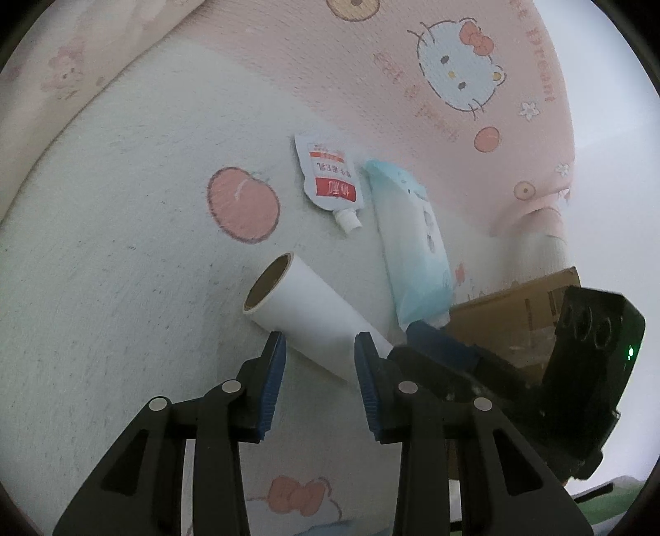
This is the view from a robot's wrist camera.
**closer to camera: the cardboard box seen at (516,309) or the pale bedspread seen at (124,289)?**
pale bedspread

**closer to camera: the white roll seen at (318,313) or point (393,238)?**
white roll seen at (318,313)

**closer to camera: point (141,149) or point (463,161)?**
point (141,149)

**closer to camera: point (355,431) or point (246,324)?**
point (246,324)

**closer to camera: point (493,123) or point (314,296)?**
point (314,296)

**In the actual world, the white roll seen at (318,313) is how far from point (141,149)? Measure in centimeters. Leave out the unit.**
15

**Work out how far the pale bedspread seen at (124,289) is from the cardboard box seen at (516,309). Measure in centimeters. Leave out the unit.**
35

